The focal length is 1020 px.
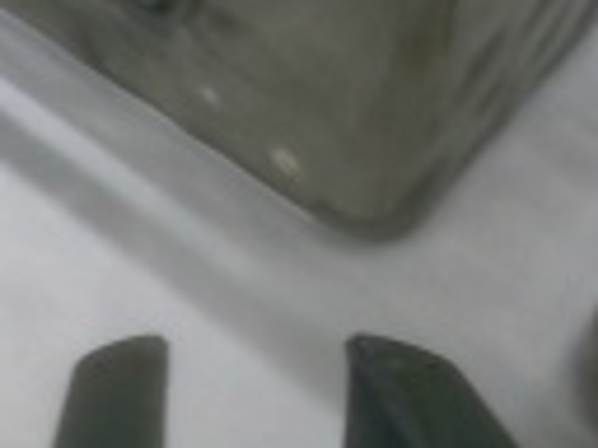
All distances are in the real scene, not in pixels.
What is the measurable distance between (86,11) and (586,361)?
0.315 ft

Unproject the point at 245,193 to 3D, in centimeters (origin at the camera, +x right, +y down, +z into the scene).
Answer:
(-0.9, -0.5, 17.3)

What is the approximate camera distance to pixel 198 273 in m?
0.165

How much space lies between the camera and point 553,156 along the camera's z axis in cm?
17.7

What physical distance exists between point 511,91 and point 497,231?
0.022 meters

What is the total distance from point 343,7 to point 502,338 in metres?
0.061

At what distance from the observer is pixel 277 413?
0.500ft

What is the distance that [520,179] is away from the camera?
174mm

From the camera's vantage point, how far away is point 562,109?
18.1 centimetres

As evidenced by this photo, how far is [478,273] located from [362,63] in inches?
1.89

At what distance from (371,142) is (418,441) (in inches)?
2.76

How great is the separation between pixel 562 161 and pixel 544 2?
0.032 meters

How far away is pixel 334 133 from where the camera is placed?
0.483ft

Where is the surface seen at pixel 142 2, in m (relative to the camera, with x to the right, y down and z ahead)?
(-0.024, -0.033, 0.154)

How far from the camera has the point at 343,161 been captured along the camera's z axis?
0.152m

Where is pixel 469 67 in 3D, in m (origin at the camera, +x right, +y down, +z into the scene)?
(0.022, -0.020, 0.143)

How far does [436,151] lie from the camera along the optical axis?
153 millimetres

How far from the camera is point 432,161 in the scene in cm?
15.5
